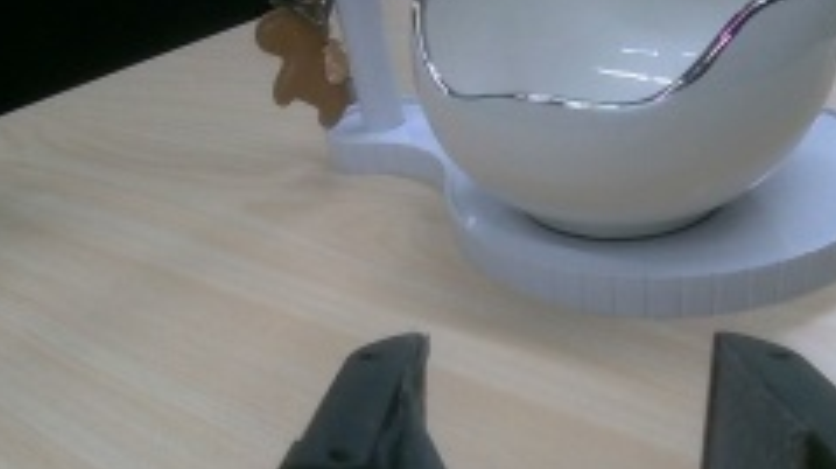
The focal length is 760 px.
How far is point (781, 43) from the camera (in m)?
0.196
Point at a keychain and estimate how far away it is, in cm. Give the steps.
Location: (292, 36)
Endpoints: (255, 37), (330, 18)
Apparent span = √((330 - 255)² + (37 - 18)²) = 77 px
Physical span ≈ 3.4 cm
Depth = focal length · physical span / apparent span = 760 · 3.4 / 77 = 33.6 cm
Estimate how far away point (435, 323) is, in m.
0.250
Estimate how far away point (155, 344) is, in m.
0.261
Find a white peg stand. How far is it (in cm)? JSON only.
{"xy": [802, 229], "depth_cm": 24.6}
